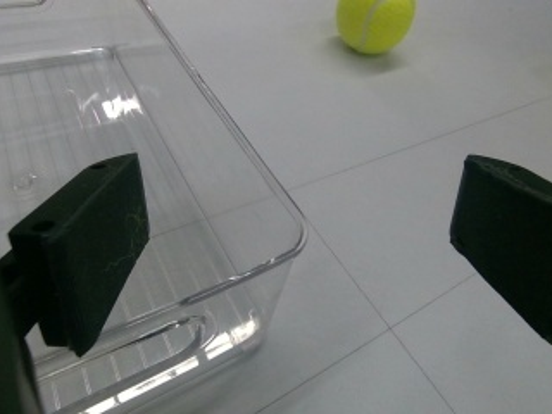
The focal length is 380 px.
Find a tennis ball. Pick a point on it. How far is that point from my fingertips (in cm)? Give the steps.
Where the fingertips would meet: at (292, 190), depth ≈ 10.8 cm
Tennis ball: at (373, 21), depth ≈ 29.9 cm
Ahead = object depth - fingertip depth = 29.9 - 10.8 = 19.1 cm
Right of the fingertips ≈ 7.4 cm
Down from the fingertips ≈ -14.5 cm
Total distance = sqrt(ahead^2 + right^2 + down^2) = sqrt(19.1^2 + 7.4^2 + (-14.5)^2) = 25.1 cm
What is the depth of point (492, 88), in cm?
33.4
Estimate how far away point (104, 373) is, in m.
0.139
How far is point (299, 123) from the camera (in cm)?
25.8
